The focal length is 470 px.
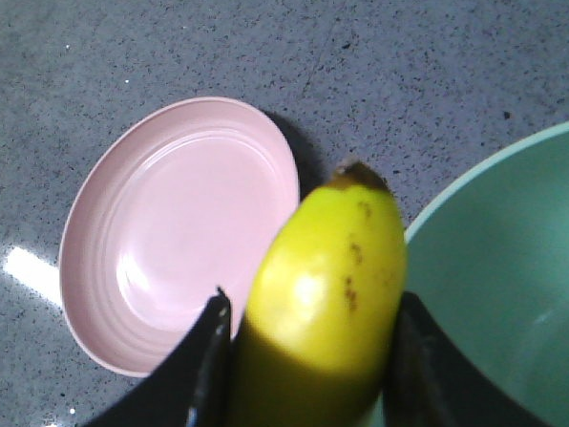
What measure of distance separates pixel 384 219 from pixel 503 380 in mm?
151

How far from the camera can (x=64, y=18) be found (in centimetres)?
51.7

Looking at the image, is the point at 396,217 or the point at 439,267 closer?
the point at 396,217

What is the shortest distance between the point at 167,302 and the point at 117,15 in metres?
0.319

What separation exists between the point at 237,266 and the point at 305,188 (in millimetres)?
67

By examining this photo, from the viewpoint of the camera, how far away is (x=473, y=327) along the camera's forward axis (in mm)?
203

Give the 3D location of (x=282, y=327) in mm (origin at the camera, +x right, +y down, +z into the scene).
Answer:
(0, 22, 91)

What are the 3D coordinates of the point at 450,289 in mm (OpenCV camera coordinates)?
(68, 31, 193)

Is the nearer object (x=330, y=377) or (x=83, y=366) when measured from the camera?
(x=330, y=377)

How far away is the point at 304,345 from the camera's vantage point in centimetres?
8.9

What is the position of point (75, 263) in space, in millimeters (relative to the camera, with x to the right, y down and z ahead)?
(-153, 36, 350)

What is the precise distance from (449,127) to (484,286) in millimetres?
117

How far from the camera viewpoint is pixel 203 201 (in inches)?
13.14

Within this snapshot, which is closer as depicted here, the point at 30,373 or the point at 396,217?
the point at 396,217

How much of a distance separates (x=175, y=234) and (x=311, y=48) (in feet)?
0.564

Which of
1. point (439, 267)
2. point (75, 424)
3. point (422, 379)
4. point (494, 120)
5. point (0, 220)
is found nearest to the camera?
point (422, 379)

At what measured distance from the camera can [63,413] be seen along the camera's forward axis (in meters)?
0.319

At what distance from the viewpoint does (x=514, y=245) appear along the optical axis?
7.66 inches

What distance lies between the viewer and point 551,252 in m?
0.199

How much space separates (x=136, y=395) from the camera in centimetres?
7.1

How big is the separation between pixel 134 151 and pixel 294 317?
1.021ft

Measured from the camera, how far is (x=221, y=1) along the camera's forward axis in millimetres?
418

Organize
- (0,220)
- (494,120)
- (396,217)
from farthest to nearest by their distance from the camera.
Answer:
(0,220) → (494,120) → (396,217)
